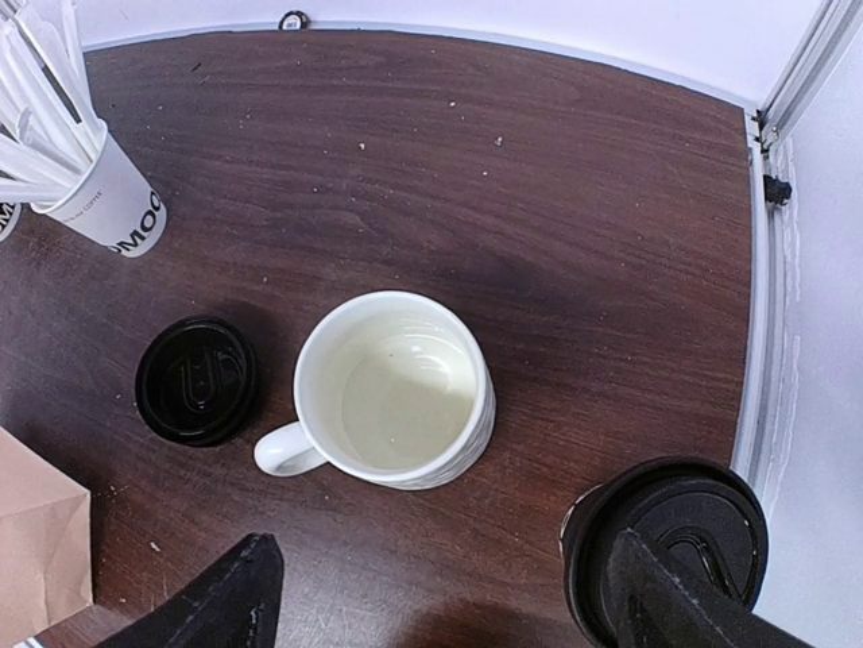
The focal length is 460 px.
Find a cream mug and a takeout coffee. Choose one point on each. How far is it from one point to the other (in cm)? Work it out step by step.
Cream mug: pixel (394, 392), depth ≈ 28.3 cm
Takeout coffee: pixel (681, 513), depth ≈ 14.2 cm
Difference in the image plane ≈ 12.0 cm
Depth difference = 28.3 − 14.2 = 14.1 cm
Straight-line distance = √(difference in the image plane² + depth difference²) = √(12.0² + 14.1²) = 18.5 cm
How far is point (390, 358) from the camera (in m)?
0.27
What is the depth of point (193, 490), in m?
0.28
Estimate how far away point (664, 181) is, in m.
0.32
